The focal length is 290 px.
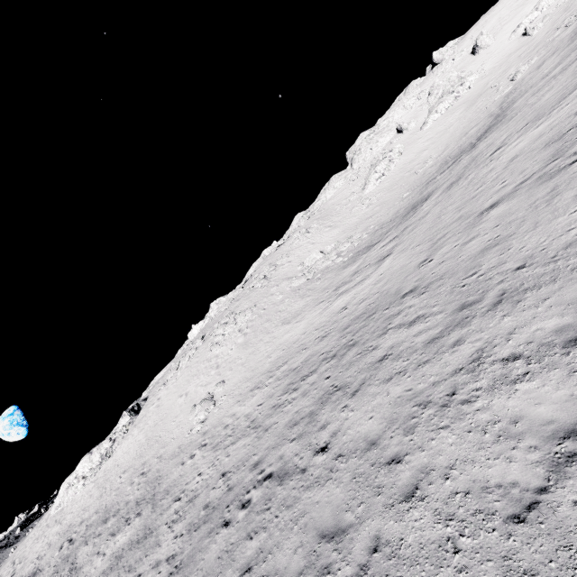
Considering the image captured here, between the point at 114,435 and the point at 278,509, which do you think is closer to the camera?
the point at 278,509

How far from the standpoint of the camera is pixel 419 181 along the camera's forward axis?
119 feet

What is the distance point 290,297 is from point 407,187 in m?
21.9

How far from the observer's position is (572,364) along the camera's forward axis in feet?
20.4

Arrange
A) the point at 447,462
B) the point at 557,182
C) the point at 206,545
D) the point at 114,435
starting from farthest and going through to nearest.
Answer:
the point at 114,435 > the point at 557,182 > the point at 206,545 > the point at 447,462

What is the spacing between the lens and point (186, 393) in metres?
32.2

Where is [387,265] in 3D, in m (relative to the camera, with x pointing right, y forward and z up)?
(7.14, 20.86, 1.66)

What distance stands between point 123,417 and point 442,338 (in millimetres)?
43653

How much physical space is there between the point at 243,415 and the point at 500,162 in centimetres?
2436

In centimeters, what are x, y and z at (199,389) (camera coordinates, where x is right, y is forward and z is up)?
(-942, 3059, -1066)

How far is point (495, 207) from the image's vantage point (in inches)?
591

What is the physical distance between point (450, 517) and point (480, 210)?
15.7 metres

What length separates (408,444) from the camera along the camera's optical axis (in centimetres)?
757

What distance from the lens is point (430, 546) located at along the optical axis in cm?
540

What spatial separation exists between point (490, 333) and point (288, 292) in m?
26.4

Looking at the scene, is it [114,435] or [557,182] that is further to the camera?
[114,435]

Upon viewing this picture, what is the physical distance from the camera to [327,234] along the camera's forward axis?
43.5 metres

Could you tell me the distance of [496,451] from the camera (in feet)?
19.4

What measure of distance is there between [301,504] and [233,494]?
17.6ft

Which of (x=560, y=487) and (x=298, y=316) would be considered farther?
(x=298, y=316)

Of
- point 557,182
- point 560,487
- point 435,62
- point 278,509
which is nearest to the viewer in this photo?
point 560,487

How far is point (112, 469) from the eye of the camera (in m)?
31.9

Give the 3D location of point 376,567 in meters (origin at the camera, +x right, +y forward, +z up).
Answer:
(1.76, 5.77, -5.58)
